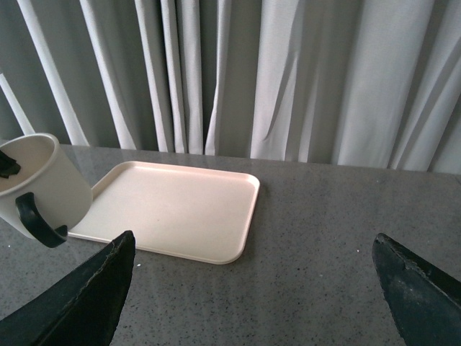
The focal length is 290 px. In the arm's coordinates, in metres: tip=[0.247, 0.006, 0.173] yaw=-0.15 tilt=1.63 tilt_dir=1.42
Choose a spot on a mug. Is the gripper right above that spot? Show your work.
Mug: pixel (45, 198)
Spot straight below the gripper: below the picture
Error right in the picture: about -0.190 m
Error up in the picture: about 0.157 m
Picture right, in the arm's axes = (cos(yaw), sin(yaw)) = (cos(-0.15), sin(-0.15)) = (0.989, -0.149)
Picture up, in the arm's axes = (-sin(yaw), cos(yaw)) = (0.149, 0.989)
Move = error right * picture right + error up * picture up = -0.190 * (0.989, -0.149) + 0.157 * (0.149, 0.989) = (-0.165, 0.184) m
Target = tip + move = (0.247, 0.006) + (-0.165, 0.184) = (0.082, 0.190) m
Distance to move = sqrt((-0.165)^2 + 0.184^2) = 0.247 m
Lined up (within 0.02 m)? 0.247 >= 0.02, so no
